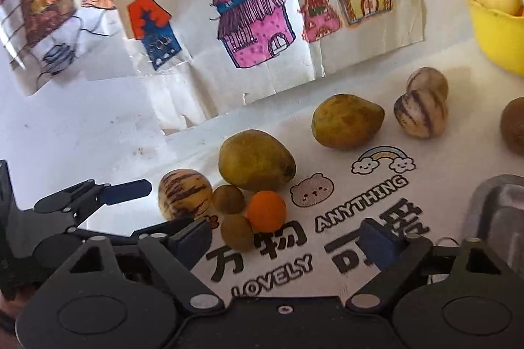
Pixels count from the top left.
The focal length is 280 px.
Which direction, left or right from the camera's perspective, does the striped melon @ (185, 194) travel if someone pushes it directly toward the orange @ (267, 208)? Right.
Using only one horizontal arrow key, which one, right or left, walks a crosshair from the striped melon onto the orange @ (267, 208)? Right.
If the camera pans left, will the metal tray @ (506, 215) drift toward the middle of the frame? No.
